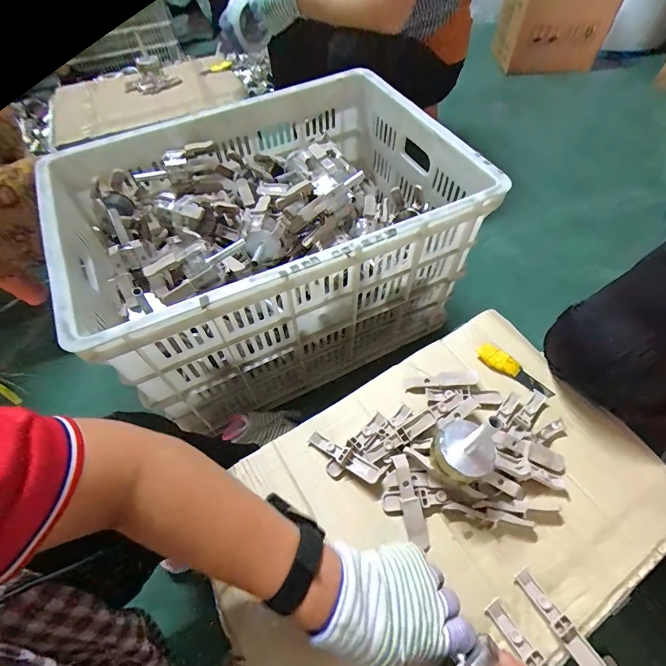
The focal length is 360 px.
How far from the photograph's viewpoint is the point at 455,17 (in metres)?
0.943

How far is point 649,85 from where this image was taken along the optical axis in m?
1.278

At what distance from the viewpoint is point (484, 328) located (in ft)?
1.843

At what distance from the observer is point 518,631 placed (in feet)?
1.185

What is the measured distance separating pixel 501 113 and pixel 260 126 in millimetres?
1088

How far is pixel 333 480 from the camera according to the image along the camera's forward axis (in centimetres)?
44.9

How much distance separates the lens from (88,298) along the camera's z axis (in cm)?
60.4

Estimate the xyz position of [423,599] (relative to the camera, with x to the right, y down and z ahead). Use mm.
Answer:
(81, 238, 325)

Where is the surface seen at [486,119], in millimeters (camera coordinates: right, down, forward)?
(595, -827, 1411)

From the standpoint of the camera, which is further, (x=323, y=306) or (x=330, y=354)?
(x=330, y=354)

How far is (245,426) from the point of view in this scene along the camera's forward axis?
0.745 metres

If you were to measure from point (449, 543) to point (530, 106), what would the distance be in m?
1.578

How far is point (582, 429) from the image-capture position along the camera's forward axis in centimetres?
47.8

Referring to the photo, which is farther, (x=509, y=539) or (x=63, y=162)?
(x=63, y=162)

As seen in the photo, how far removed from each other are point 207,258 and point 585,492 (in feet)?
2.007

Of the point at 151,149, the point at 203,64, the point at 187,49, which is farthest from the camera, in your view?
the point at 187,49

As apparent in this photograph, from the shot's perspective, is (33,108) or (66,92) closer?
(66,92)

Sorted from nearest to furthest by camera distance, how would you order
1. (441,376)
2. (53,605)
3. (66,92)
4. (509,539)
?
(53,605) → (509,539) → (441,376) → (66,92)

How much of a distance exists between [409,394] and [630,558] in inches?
11.44

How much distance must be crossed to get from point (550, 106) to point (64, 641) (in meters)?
1.862

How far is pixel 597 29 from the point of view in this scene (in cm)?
146.2

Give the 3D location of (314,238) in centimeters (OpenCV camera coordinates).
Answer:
(-3.2, -16.3, 63.1)

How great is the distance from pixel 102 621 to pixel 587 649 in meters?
0.456
